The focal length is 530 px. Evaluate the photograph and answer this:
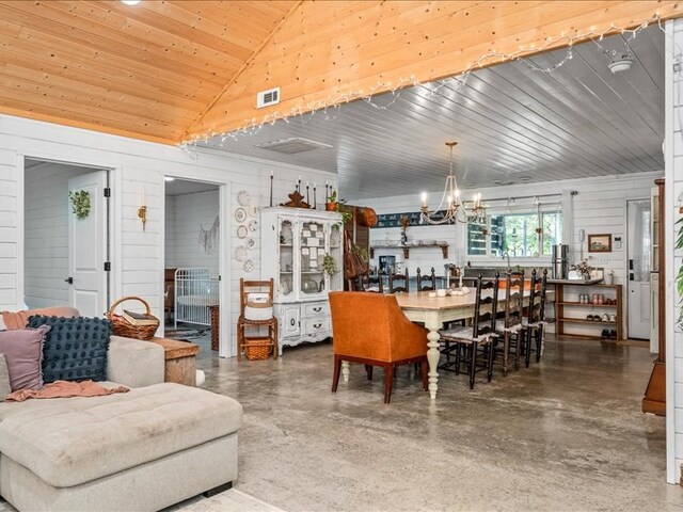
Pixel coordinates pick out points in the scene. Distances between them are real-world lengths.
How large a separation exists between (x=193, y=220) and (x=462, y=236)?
5151 millimetres

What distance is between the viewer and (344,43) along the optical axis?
4176mm

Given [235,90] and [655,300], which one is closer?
[235,90]

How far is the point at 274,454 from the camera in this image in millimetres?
3137

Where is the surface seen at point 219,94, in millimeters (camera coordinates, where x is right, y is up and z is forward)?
(-1198, 1585, 5168)

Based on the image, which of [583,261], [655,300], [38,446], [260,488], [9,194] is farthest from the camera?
[583,261]

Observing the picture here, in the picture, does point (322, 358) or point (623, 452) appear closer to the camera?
point (623, 452)

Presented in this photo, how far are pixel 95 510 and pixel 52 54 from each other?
348cm

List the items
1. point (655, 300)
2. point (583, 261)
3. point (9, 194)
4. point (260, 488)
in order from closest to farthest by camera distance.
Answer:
point (260, 488) → point (9, 194) → point (655, 300) → point (583, 261)

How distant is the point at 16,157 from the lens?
4.62 meters

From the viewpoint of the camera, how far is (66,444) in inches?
80.5

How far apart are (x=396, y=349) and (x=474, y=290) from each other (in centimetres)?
244

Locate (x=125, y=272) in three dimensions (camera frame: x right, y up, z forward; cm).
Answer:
(-222, -17, 541)

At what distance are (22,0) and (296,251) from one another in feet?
13.0

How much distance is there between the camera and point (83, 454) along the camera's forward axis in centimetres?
206

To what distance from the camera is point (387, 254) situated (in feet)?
34.2

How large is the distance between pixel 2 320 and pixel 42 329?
44 centimetres

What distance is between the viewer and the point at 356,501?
2535 mm

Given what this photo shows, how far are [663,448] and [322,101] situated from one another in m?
3.40

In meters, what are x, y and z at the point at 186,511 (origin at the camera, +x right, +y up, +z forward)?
(-0.72, -1.19, 2.46)

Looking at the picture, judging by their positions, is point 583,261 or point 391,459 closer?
point 391,459

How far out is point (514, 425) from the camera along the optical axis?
3688 mm

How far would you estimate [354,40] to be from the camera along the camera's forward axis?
161 inches
